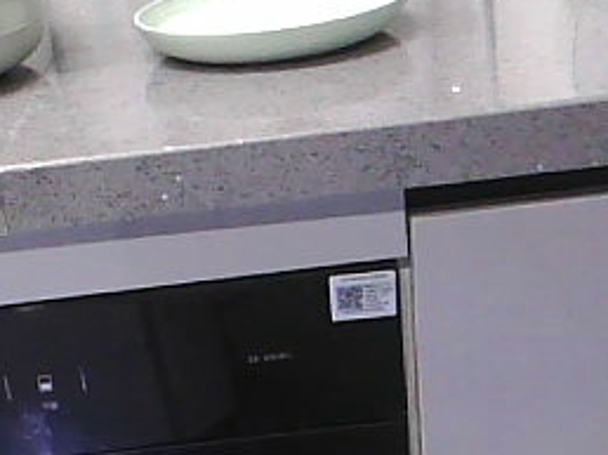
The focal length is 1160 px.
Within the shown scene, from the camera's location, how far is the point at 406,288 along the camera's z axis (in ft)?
2.342

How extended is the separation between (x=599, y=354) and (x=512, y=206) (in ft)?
0.399

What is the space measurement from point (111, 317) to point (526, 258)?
0.829 ft

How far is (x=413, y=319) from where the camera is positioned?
0.723 metres

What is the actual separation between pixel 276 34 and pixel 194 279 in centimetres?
19.0

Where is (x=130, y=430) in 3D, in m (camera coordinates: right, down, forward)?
(-0.110, 0.130, 0.734)

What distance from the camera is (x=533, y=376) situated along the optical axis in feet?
2.450

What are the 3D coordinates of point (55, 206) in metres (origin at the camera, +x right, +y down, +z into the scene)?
(-0.140, -0.012, 0.654)

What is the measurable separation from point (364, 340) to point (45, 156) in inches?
8.92

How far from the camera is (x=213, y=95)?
755 mm

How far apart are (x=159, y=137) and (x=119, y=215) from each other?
0.170 feet

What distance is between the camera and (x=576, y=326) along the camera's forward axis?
2.411ft

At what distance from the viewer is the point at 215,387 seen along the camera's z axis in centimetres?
73.2

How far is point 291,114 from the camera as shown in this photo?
69.8cm

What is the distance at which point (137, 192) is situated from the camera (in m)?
0.656

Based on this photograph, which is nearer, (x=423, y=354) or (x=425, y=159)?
(x=425, y=159)

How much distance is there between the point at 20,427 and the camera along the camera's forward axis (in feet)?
2.398

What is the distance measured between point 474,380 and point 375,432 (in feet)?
0.237

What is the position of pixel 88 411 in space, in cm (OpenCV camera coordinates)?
(-13.7, 11.7, 72.8)

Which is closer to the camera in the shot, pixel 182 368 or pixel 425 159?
pixel 425 159
